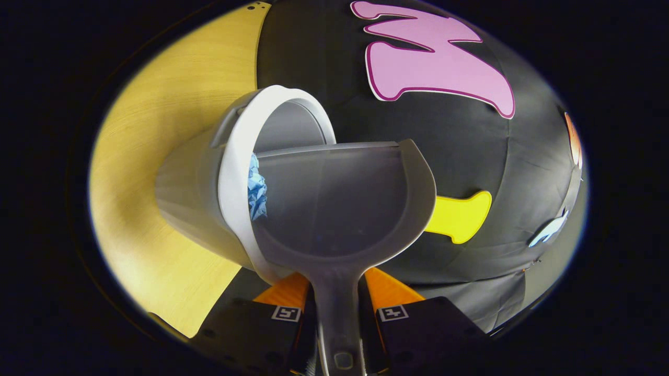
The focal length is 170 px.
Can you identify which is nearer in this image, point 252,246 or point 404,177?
point 252,246

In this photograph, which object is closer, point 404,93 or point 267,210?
point 267,210

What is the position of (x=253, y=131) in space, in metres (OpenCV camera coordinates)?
(-0.048, -0.040, 0.084)

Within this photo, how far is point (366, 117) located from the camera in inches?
12.69

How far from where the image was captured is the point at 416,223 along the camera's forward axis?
14.6 cm

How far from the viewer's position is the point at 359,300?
0.280 feet

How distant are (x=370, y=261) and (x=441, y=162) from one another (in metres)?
0.285

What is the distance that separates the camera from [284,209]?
0.571ft

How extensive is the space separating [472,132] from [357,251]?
329mm

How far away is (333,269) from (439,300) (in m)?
0.088

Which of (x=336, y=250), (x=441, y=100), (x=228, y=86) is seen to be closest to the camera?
(x=336, y=250)

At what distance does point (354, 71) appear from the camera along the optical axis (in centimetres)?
27.1

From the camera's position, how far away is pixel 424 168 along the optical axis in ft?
0.547

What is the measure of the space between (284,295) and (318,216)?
9.9 centimetres

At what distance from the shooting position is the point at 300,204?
0.579 feet

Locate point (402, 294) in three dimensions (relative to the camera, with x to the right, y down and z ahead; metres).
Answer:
(0.043, 0.076, 0.084)

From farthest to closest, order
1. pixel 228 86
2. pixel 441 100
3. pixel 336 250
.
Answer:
pixel 228 86 → pixel 441 100 → pixel 336 250

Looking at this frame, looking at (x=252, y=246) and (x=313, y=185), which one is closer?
(x=252, y=246)

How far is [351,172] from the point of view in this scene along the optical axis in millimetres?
185

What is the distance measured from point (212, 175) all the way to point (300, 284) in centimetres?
9.9

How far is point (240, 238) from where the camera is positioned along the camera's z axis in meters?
0.079

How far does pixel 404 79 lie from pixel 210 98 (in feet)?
1.663

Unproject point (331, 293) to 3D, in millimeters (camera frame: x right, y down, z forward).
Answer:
(-3, 81, 98)
